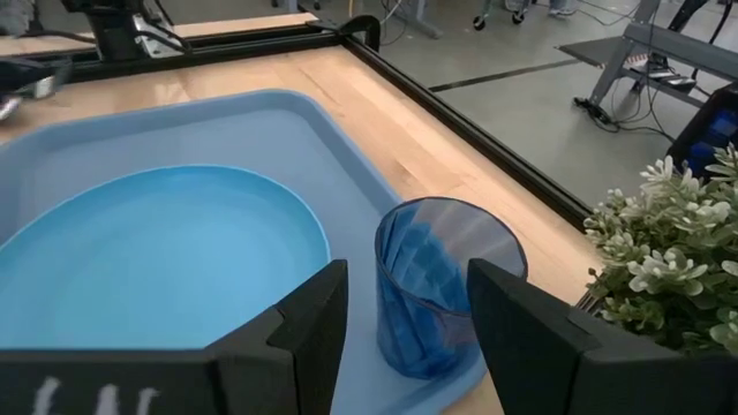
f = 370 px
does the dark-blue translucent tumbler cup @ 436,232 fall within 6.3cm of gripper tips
No
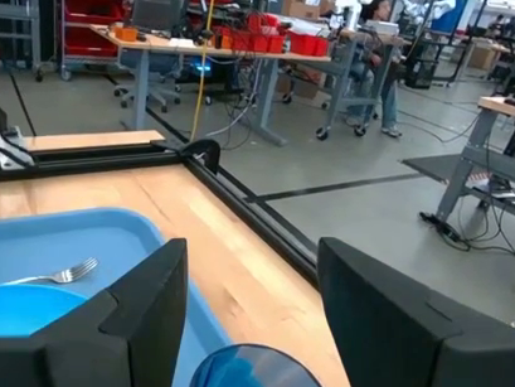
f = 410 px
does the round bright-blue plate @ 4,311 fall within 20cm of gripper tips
No
